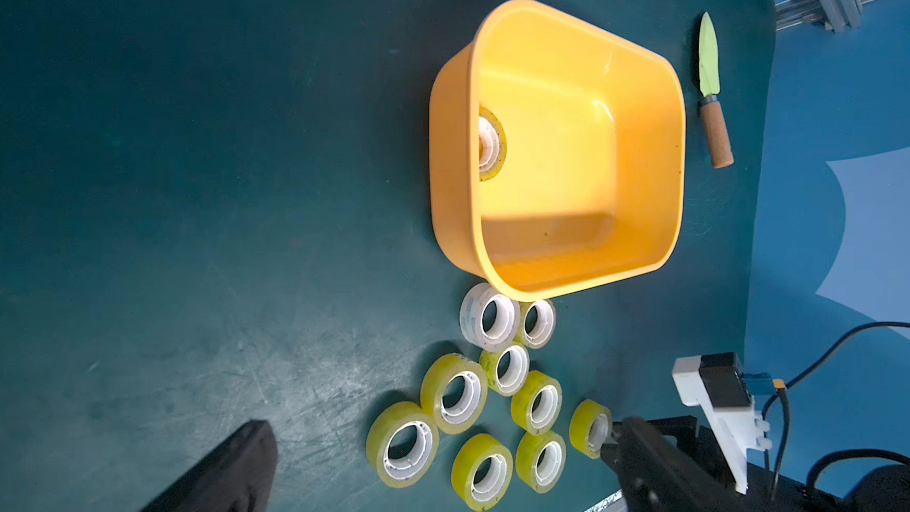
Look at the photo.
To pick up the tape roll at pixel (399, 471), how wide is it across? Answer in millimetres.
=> 47 mm
